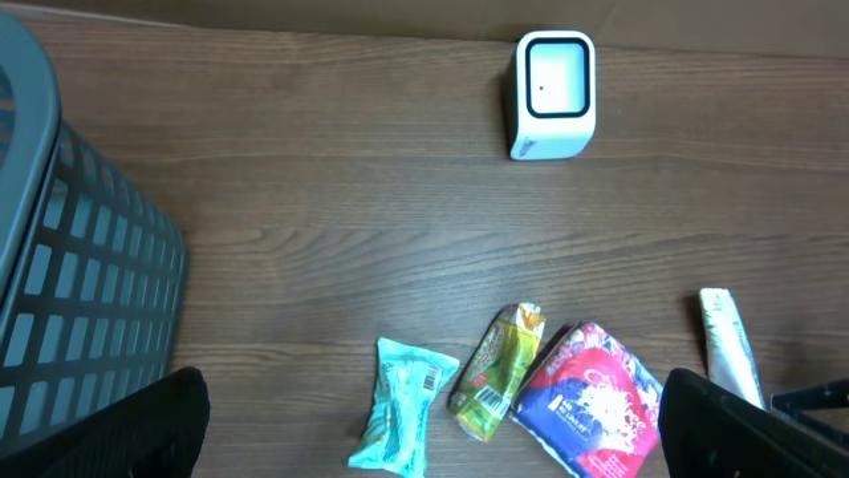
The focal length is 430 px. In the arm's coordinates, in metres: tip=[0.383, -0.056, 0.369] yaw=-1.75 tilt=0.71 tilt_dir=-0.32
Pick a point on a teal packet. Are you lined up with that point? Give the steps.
Teal packet: at (417, 371)
Going straight down, the gripper lands at: (385, 357)
Gap right in the picture ≈ 0.032 m
Gap up in the picture ≈ -0.013 m
Picture right, in the arm's axes = (cos(yaw), sin(yaw)) = (cos(-1.75), sin(-1.75)) = (-0.178, -0.984)
Picture up, in the arm's axes = (-sin(yaw), cos(yaw)) = (0.984, -0.178)
Move = gap right * picture right + gap up * picture up = 0.032 * (-0.178, -0.984) + (-0.013) * (0.984, -0.178) = (-0.018, -0.029) m
Goal = tip + move = (0.383, -0.056) + (-0.018, -0.029) = (0.365, -0.085) m
Length of the move = sqrt((-0.018)^2 + (-0.029)^2) = 0.034 m
Lined up (within 0.02 m)? 0.034 >= 0.02, so no
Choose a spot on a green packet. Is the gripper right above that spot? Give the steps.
Green packet: at (482, 398)
Going straight down, the gripper lands at: (385, 357)
Gap right in the picture ≈ 0.091 m
Gap up in the picture ≈ -0.036 m
Picture right, in the arm's axes = (cos(yaw), sin(yaw)) = (cos(-1.75), sin(-1.75)) = (-0.178, -0.984)
Picture up, in the arm's axes = (-sin(yaw), cos(yaw)) = (0.984, -0.178)
Move = gap right * picture right + gap up * picture up = 0.091 * (-0.178, -0.984) + (-0.036) * (0.984, -0.178) = (-0.052, -0.083) m
Goal = tip + move = (0.383, -0.056) + (-0.052, -0.083) = (0.331, -0.139) m
Length of the move = sqrt((-0.052)^2 + (-0.083)^2) = 0.098 m
Lined up (within 0.02 m)? 0.098 >= 0.02, so no
